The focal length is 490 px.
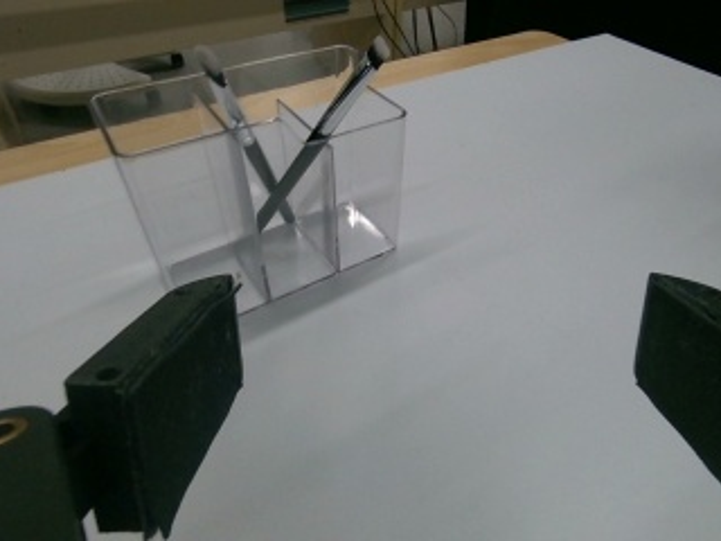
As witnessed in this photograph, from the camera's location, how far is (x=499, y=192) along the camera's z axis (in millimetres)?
334

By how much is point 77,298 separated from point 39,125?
1737mm

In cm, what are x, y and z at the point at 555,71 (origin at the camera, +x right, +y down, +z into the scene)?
(20.1, -20.6, 49.2)

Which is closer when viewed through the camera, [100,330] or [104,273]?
[100,330]

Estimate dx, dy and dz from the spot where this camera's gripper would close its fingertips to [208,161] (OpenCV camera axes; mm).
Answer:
(-75, -50, 80)

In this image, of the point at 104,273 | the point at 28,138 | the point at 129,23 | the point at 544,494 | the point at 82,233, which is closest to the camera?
the point at 544,494

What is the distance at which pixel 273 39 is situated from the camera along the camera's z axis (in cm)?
213.3

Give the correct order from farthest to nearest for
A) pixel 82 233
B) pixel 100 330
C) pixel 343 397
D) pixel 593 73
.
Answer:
1. pixel 593 73
2. pixel 82 233
3. pixel 100 330
4. pixel 343 397

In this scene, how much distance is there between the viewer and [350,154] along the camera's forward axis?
227 mm

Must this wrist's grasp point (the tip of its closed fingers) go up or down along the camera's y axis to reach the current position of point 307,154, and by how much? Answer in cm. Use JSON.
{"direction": "up", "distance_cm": 5.8}

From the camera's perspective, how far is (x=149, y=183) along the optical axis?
0.613 feet

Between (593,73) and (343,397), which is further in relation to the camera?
(593,73)

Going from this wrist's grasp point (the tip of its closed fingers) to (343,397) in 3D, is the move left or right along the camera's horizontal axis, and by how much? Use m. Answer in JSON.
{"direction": "left", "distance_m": 0.023}

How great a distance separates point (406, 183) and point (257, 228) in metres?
0.148

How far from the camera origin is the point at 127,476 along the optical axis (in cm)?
6.5

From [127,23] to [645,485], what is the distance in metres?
1.428

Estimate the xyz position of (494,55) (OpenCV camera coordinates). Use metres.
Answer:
(0.162, -0.259, 0.578)

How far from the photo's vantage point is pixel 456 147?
379 mm

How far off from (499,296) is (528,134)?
0.634 ft

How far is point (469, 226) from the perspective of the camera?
12.13 inches

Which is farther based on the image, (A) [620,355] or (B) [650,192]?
(B) [650,192]

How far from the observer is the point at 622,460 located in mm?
195

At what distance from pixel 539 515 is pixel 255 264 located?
163mm

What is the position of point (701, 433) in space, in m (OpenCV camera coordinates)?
(0.056, 0.027, 0.077)

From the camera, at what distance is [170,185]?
19.1 cm

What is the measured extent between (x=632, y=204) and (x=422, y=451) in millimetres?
236

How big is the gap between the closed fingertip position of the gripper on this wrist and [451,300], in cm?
15.2
